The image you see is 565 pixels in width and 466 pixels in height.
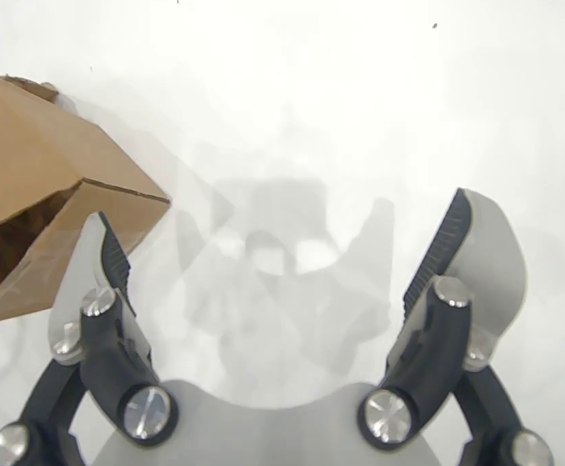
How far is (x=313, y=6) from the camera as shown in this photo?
195 millimetres

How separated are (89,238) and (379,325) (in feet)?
0.494

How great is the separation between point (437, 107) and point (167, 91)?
0.544 ft

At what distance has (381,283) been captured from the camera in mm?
187

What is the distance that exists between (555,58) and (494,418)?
0.207 metres

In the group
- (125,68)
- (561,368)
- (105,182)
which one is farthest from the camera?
(125,68)

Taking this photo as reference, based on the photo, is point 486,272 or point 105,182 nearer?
point 486,272

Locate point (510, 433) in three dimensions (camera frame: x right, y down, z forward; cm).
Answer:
(4.9, 4.2, 7.5)

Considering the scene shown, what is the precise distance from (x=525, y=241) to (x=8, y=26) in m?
0.378

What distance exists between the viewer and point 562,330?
0.178m

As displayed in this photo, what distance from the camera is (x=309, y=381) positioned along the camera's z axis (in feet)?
0.619

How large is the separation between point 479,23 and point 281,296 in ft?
0.652

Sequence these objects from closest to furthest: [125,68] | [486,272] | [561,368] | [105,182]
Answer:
[486,272], [105,182], [561,368], [125,68]

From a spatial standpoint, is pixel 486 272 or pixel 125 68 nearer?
pixel 486 272

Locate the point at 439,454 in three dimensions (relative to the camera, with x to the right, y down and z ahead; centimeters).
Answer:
(8.1, 11.3, 18.1)

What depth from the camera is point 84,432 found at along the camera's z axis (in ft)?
0.649

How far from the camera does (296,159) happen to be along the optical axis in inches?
7.59

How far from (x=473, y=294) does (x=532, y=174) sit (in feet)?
0.468

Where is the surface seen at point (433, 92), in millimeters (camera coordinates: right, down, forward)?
(90, -82, 187)

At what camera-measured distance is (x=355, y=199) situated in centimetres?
18.9

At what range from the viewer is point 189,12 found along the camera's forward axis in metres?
0.202

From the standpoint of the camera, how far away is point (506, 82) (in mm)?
184
